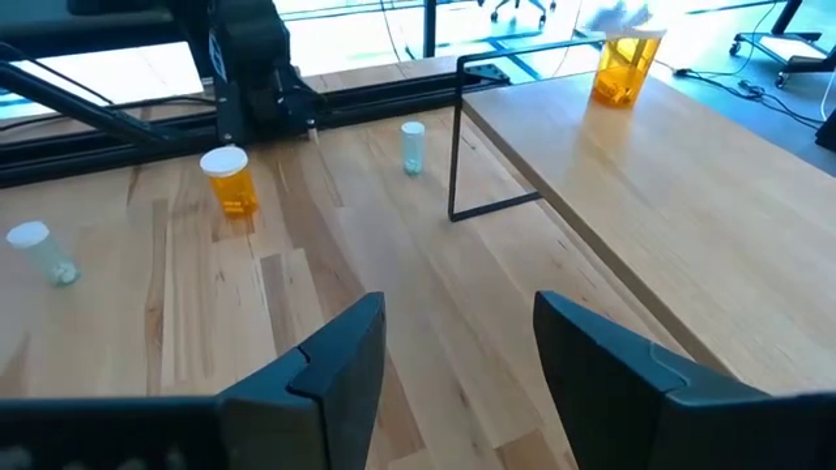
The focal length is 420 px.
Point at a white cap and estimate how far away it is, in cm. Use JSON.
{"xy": [225, 161], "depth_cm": 42.9}
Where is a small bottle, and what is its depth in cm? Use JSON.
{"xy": [30, 239], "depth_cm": 35.5}
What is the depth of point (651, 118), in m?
0.341
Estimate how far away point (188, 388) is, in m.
0.324
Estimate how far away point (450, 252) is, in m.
0.433
